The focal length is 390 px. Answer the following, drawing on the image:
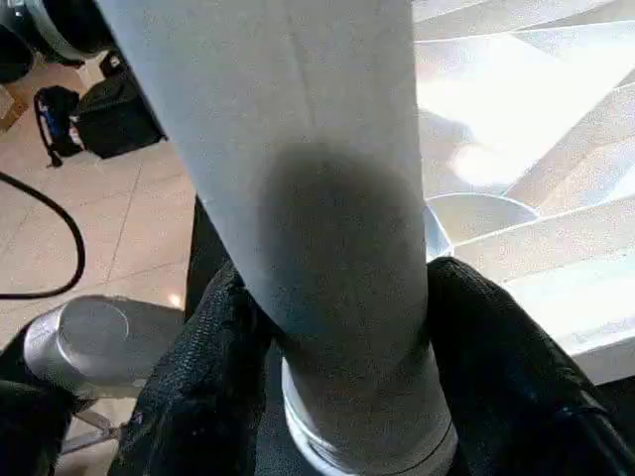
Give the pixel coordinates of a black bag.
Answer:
[108,114]

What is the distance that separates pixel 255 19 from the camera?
0.049 metres

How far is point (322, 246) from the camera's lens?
68mm

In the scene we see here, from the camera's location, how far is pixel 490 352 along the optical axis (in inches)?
2.85
